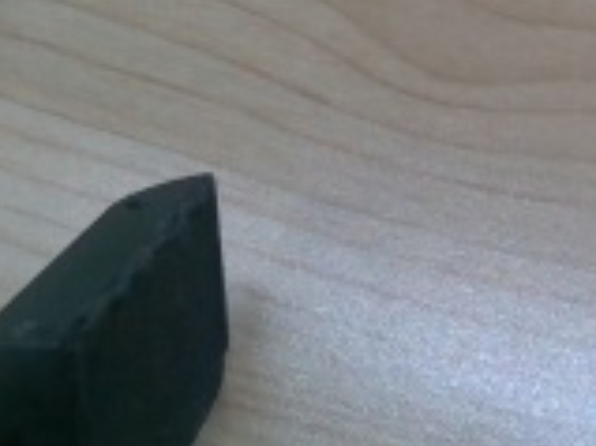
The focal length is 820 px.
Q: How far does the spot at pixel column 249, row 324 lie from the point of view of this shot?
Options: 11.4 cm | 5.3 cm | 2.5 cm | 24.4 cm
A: 11.4 cm
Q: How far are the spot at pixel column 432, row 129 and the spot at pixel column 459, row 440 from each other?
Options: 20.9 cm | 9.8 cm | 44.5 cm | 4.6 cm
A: 4.6 cm
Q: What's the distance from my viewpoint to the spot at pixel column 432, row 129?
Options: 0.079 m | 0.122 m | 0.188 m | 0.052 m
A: 0.122 m
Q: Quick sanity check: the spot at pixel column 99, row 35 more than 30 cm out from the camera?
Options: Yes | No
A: No
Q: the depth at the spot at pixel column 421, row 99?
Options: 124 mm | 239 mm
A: 124 mm
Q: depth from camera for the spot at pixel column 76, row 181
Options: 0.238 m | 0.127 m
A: 0.127 m
